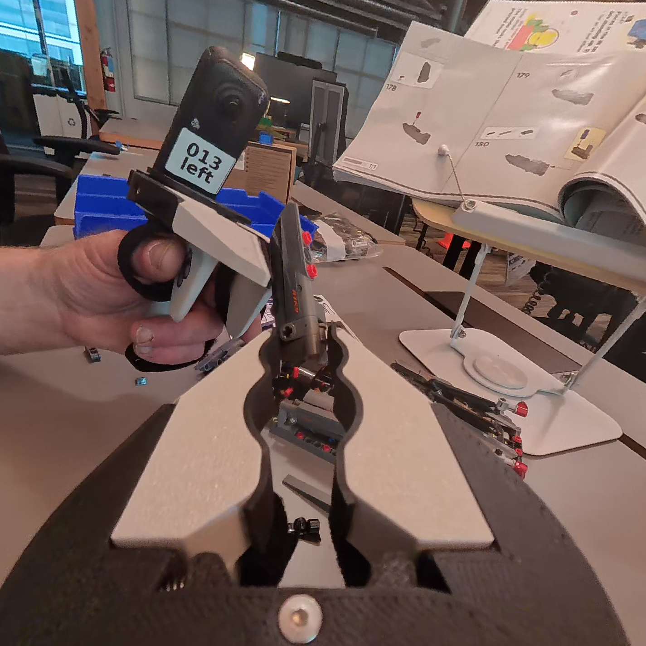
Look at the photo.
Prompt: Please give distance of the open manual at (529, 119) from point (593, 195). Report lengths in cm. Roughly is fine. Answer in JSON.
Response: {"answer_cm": 12}

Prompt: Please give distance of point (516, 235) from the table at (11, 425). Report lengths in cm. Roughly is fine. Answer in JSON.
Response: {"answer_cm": 45}

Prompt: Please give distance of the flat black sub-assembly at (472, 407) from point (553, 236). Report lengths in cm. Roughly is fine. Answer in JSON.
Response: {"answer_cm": 17}

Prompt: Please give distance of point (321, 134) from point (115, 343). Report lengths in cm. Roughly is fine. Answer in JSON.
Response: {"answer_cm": 176}

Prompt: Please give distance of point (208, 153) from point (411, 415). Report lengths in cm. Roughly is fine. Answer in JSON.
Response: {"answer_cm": 24}

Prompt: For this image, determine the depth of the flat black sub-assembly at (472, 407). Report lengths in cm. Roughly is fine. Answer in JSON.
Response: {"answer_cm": 29}

